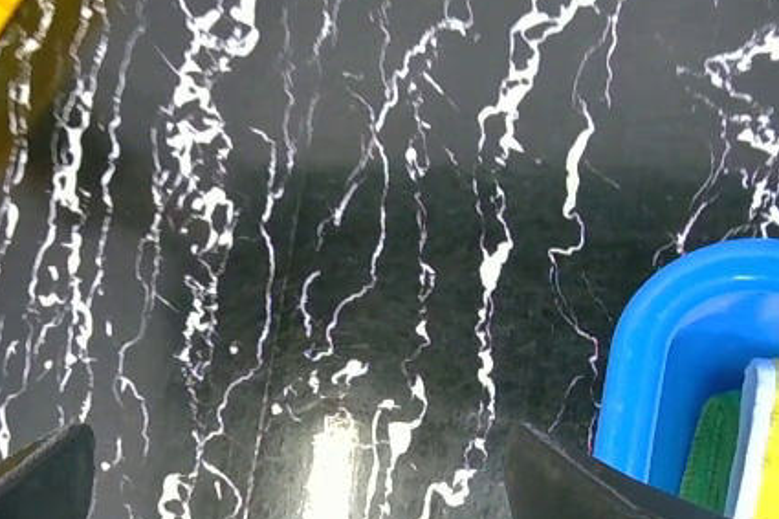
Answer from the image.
Can you tell how far the green towel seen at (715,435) is from the camera?

About 33.1cm.

